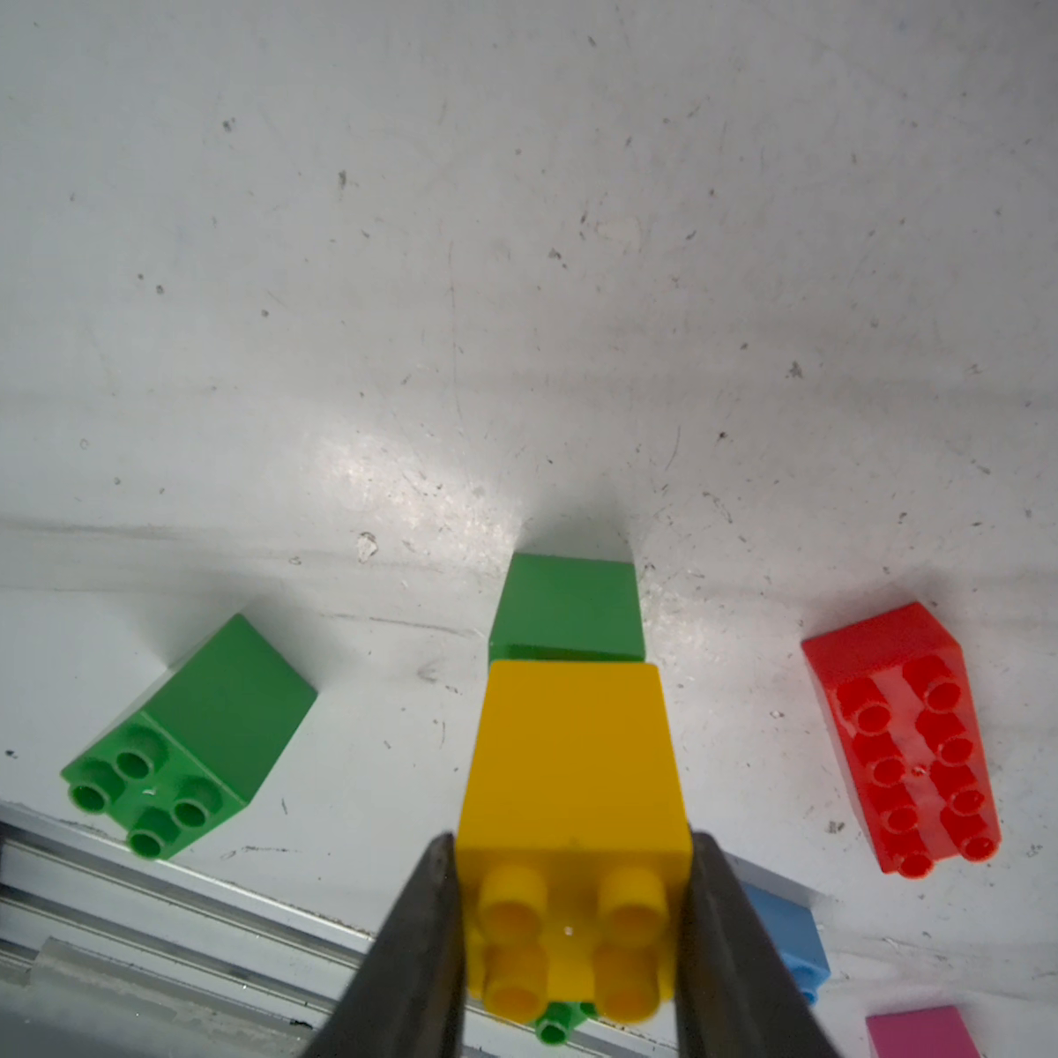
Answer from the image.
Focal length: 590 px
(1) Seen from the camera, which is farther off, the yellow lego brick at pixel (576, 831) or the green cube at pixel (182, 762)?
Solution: green cube
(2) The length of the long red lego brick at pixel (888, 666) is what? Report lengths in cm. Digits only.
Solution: 6.6
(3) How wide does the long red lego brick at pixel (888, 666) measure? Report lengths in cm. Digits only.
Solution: 3.2
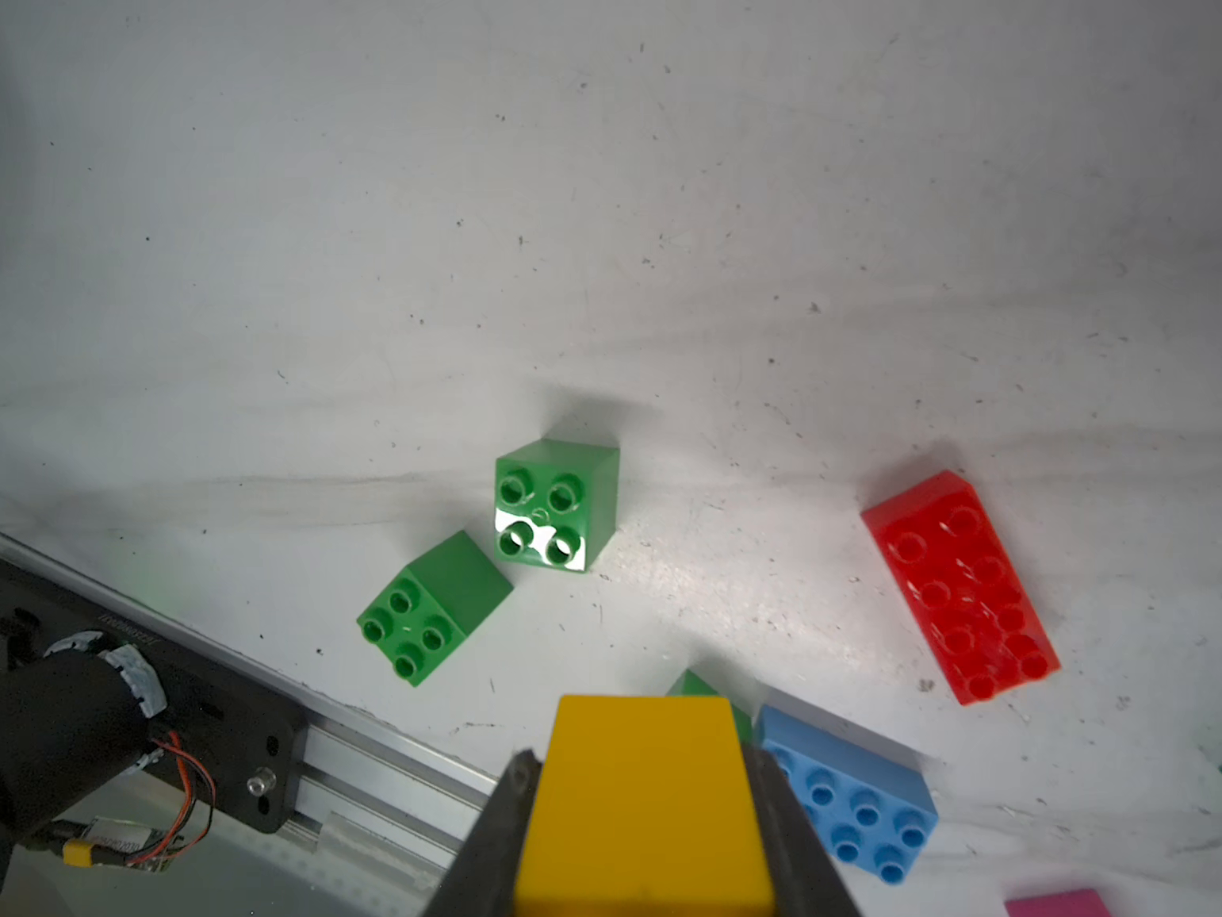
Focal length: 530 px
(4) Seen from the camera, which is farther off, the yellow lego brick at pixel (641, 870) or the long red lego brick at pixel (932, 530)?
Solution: long red lego brick
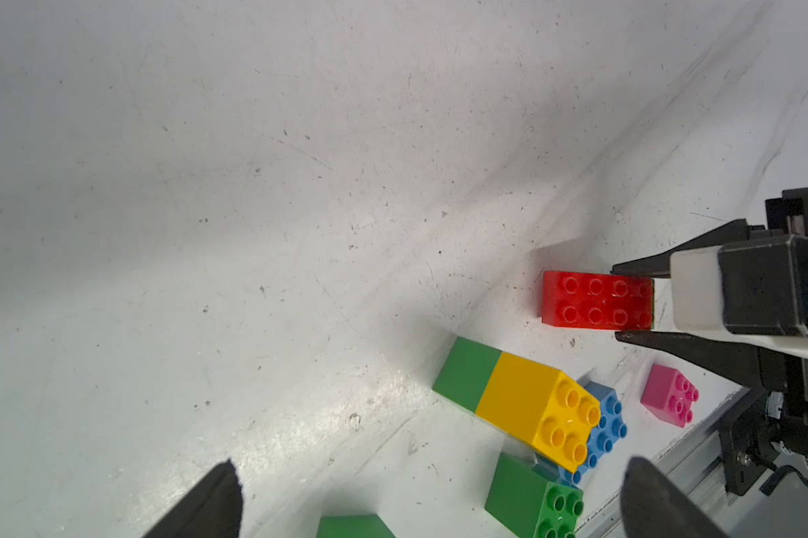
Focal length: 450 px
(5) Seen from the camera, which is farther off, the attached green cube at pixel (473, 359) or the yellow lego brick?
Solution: attached green cube
